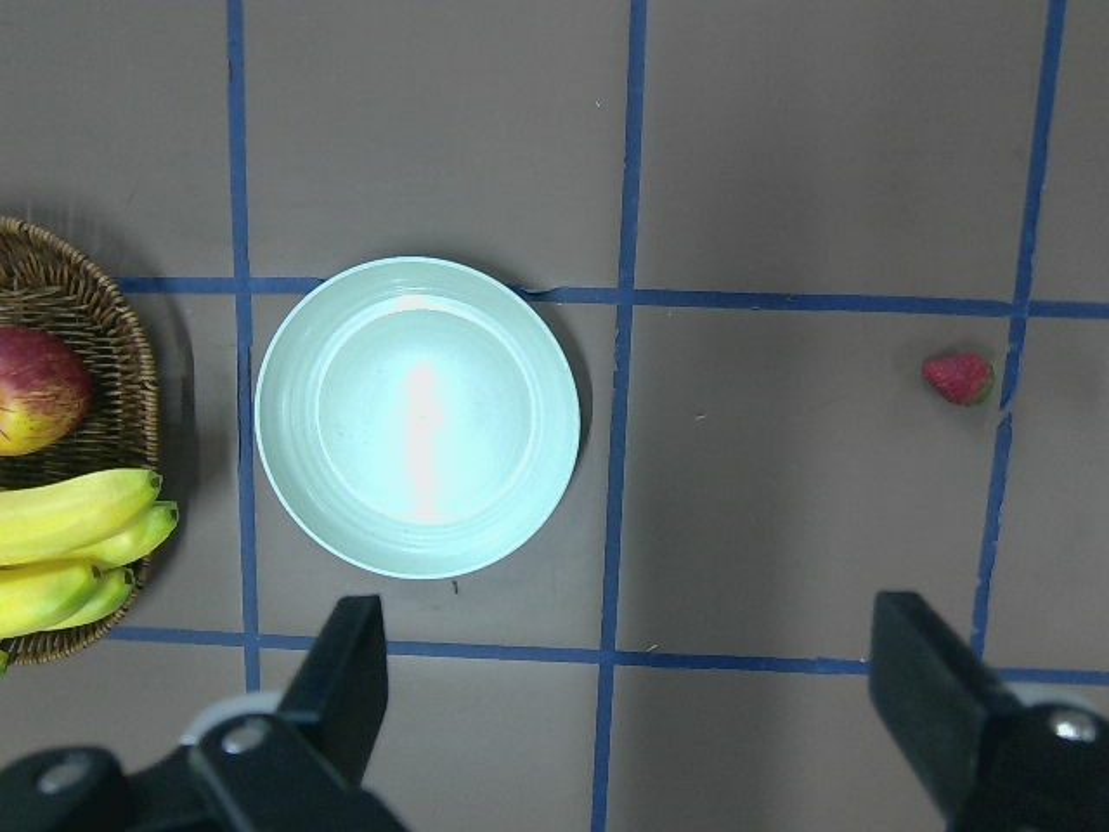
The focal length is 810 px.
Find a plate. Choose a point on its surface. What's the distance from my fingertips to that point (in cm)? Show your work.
Where the fingertips would meet: pixel (627, 610), depth ≈ 15.9 cm
Plate: pixel (418, 420), depth ≈ 51.1 cm
Ahead = object depth - fingertip depth = 51.1 - 15.9 = 35.2 cm
Right of the fingertips ≈ -10.6 cm
Down from the fingertips ≈ -3.4 cm
Straight-line distance = √(ahead² + right² + down²) = √(35.2² + (-10.6)² + (-3.4)²) = 36.9 cm
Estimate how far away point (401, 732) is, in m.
0.552
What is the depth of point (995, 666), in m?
0.530
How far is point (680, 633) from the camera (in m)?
0.534
